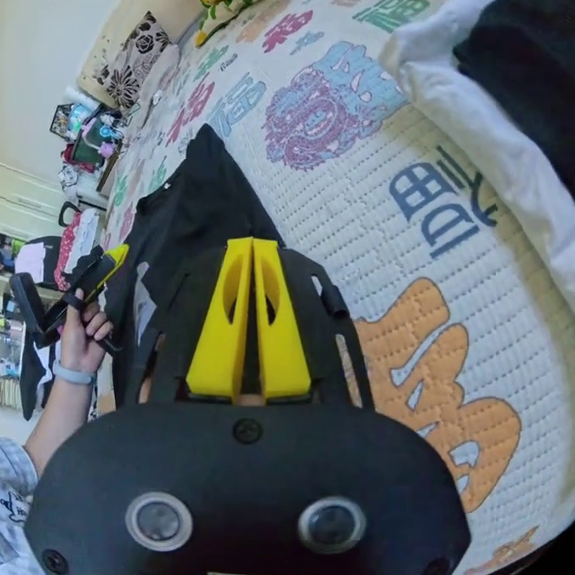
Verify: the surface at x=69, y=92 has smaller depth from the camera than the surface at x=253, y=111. Nope.
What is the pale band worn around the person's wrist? It looks like a wristband or a watch strap.
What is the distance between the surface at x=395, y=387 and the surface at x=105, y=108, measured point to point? 218.9 cm.
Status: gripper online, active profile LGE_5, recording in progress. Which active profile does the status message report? LGE_5
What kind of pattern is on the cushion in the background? It has a dark floral pattern on a light background.
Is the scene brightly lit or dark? Brightly lit
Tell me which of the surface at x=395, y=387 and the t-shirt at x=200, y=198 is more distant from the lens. The t-shirt at x=200, y=198.
